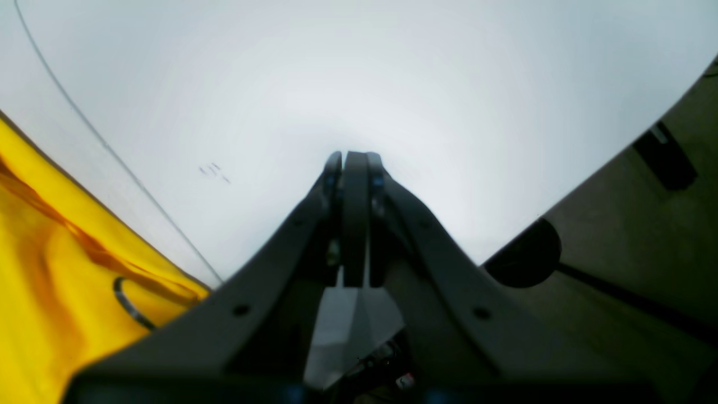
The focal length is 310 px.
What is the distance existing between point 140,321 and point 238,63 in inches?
5.49

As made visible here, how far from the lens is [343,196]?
3.71 inches

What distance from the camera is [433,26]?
0.158 meters

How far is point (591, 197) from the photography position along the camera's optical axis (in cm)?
81.0

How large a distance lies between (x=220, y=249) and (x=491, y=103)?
0.159 m

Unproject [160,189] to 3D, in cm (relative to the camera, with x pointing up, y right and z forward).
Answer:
(0.7, -10.4, 16.1)

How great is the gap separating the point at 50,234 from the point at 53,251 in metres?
0.010

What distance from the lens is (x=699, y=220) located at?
804 millimetres

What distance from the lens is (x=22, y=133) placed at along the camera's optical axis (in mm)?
161

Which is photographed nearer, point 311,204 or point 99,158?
point 311,204

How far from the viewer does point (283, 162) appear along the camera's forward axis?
6.28 inches

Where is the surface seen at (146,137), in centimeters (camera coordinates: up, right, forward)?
(3.4, -11.2, 16.0)

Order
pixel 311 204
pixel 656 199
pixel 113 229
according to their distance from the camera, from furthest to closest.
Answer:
pixel 656 199 → pixel 113 229 → pixel 311 204

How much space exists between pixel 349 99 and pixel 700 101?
1.142 metres

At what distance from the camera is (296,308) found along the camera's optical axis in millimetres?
72

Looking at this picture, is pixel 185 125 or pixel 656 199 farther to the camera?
pixel 656 199

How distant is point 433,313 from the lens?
0.066m

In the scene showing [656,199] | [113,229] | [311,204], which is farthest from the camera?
[656,199]

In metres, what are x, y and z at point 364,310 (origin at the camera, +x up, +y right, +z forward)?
(-0.055, 0.003, 0.158)

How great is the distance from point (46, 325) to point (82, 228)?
54mm

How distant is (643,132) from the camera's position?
6.13 inches

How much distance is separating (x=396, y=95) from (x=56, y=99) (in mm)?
181
